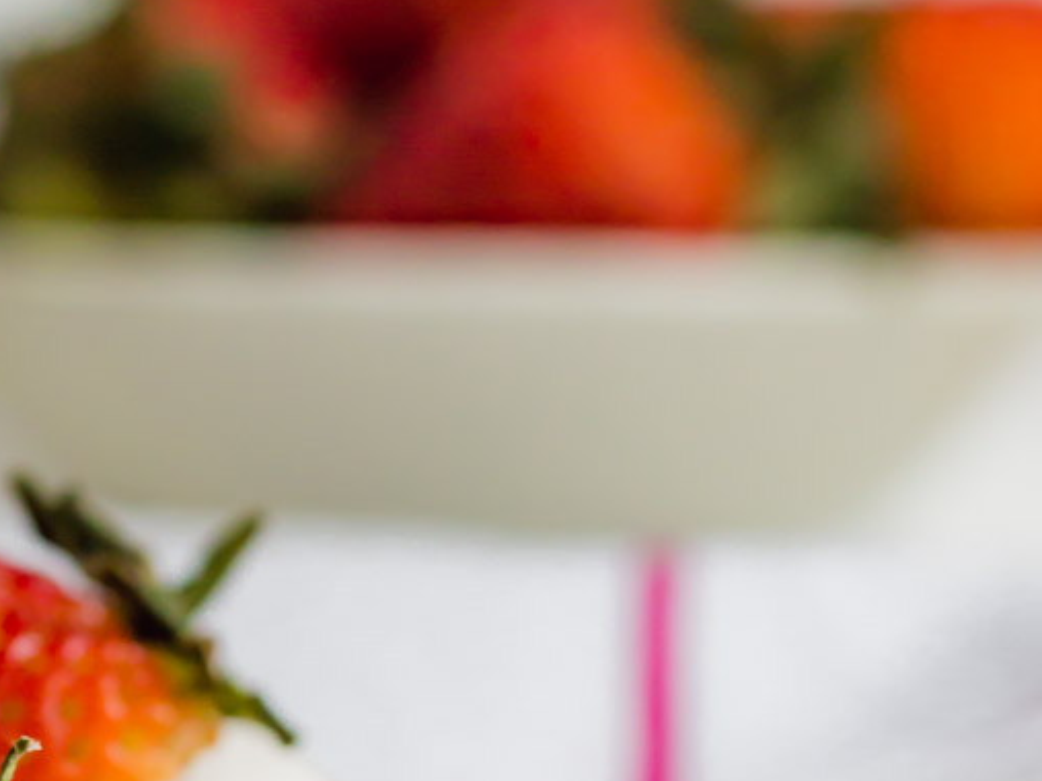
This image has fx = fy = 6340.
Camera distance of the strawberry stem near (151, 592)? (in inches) approx. 20.0 inches
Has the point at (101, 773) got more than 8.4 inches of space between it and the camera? yes
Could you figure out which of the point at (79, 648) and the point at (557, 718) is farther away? the point at (557, 718)
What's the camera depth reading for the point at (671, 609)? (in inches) approx. 25.9 inches
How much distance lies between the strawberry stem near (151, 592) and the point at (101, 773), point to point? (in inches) approx. 0.7 inches
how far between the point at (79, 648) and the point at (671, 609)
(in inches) approx. 6.8 inches
